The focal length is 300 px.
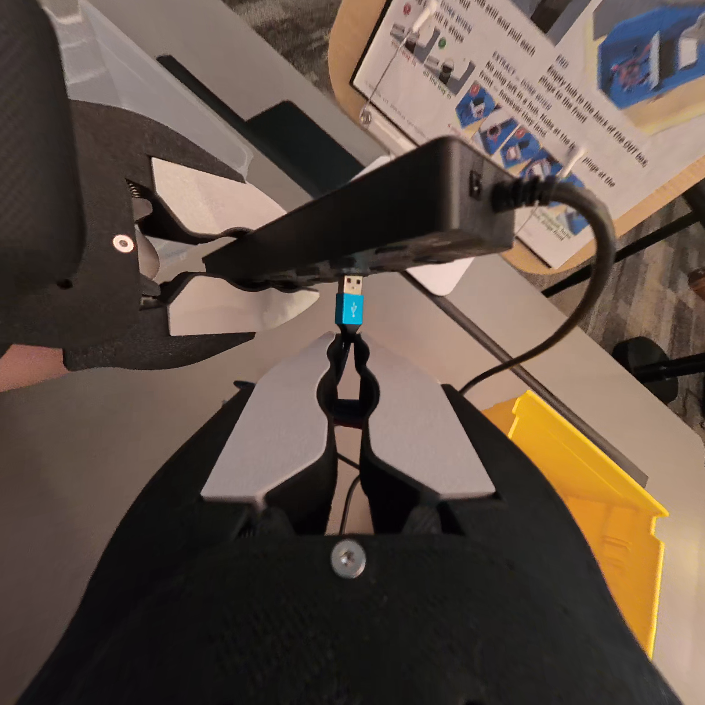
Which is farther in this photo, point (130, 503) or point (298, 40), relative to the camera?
point (298, 40)

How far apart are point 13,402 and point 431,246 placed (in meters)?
0.371

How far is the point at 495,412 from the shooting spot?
0.341m

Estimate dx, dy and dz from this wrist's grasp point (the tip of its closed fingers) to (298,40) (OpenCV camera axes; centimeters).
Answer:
(-29.7, -171.1, 148.4)

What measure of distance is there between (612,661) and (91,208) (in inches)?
6.50

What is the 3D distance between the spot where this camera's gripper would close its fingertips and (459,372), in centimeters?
31.7

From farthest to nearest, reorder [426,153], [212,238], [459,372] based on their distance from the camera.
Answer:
[459,372] > [212,238] > [426,153]

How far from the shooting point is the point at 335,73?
30.7 cm

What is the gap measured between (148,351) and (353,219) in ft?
0.315

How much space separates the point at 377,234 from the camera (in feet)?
0.278

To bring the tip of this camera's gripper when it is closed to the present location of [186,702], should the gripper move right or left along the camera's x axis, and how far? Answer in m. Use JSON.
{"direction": "left", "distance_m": 0.020}

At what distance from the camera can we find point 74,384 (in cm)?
27.6

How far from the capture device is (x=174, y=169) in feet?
0.392

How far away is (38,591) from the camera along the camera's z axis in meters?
0.231

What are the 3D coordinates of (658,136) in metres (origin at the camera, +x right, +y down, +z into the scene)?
(0.248, -0.175, 0.240)

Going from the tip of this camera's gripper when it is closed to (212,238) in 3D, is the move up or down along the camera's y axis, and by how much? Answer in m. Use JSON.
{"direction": "up", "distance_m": 0.045}

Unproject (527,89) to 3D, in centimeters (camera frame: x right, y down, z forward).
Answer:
(15.2, -22.7, 25.6)

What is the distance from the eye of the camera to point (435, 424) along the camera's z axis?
0.081m

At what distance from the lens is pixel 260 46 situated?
481 mm

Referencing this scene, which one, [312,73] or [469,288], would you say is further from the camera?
[312,73]

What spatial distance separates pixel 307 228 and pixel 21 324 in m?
0.093

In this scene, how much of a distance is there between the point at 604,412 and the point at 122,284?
0.639 m

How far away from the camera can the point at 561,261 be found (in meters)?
0.309

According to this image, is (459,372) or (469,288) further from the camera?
(469,288)

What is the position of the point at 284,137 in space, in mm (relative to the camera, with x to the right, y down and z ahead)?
(-101, -322, 443)

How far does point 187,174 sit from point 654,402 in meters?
0.759

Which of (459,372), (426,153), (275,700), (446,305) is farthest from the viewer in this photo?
(446,305)
